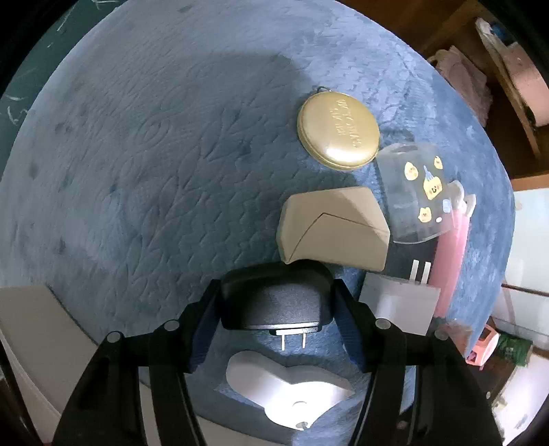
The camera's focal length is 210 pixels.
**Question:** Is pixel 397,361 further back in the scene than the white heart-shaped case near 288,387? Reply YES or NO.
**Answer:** NO

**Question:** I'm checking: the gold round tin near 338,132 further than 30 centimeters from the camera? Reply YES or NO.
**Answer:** NO

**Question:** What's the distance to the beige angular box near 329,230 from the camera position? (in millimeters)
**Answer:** around 100 millimeters

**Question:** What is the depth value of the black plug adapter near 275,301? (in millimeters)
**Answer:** around 100 millimeters

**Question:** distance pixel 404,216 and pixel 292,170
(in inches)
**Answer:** around 2.9 inches

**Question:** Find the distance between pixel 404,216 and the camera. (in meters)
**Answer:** around 0.112 meters

